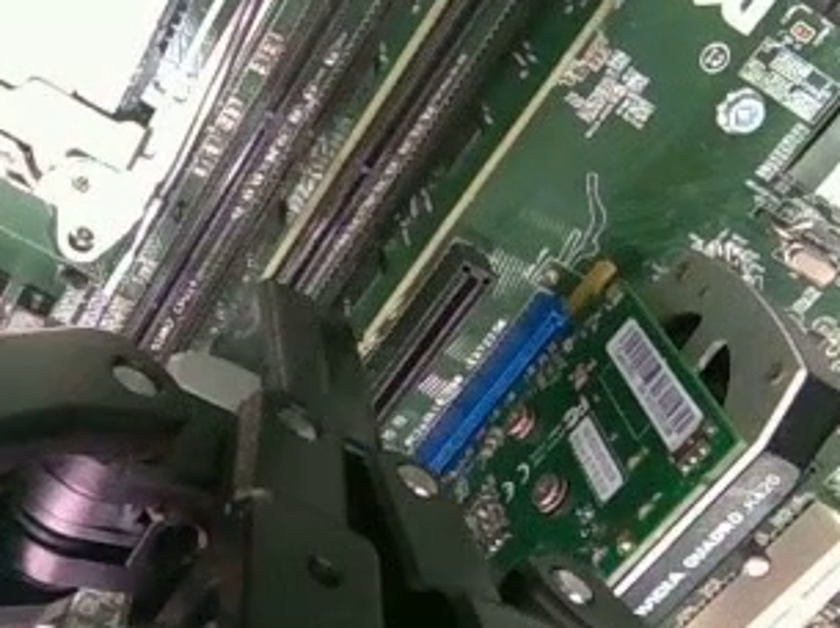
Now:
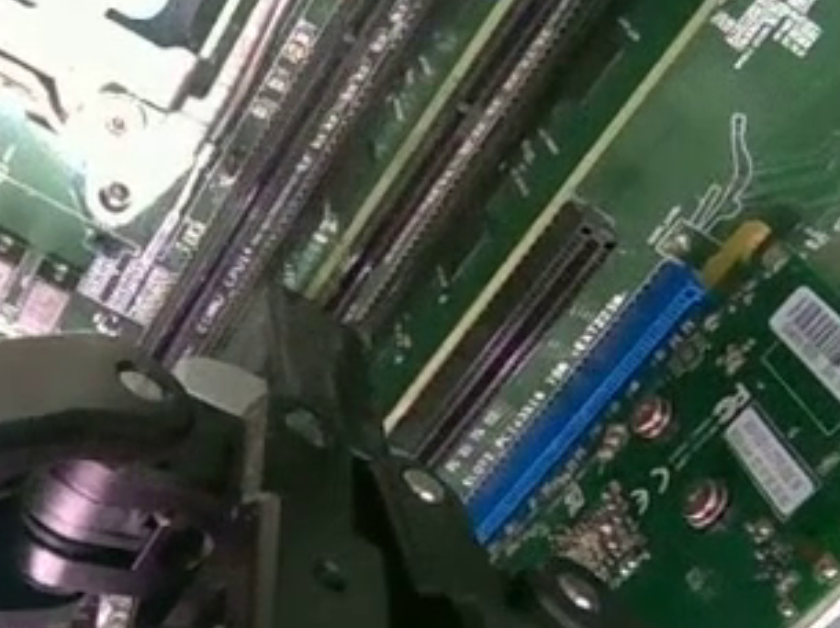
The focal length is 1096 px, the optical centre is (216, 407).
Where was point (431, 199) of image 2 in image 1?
[342, 242]
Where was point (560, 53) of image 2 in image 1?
[443, 125]
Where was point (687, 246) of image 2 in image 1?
[555, 280]
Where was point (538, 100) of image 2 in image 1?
[424, 163]
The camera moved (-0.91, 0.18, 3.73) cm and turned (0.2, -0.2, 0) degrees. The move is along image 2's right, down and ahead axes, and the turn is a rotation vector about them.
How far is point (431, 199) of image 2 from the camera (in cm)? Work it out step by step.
Same point in image 1: (342, 242)
Lens distortion: small
Corrected for the turn = (342, 242) rotated by (-0.2, 0.2, 0) degrees = (346, 246)
Parallax in x = 346 − 431 = -85 px
Pixels from centre = 346 − 216 = 130 px
Depth = (focal length × move right − pixels from centre × move ahead) / parallax = (1096 × (-0.91) − 130 × 3.73) / (-85) = (-997.36 − 484.9) / (-85) = -1482.26 / (-85) = 17.4 cm
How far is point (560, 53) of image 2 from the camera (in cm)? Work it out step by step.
Same point in image 1: (443, 125)
Lens distortion: small
Corrected for the turn = (443, 125) rotated by (-0.2, 0.2, 0) degrees = (447, 129)
Parallax in x = 447 − 560 = -113 px
Pixels from centre = 447 − 216 = 231 px
Depth = (focal length × move right − pixels from centre × move ahead) / parallax = (1096 × (-0.91) − 231 × 3.73) / (-113) = (-997.36 − 861.63) / (-113) = -1858.99 / (-113) = 16.5 cm
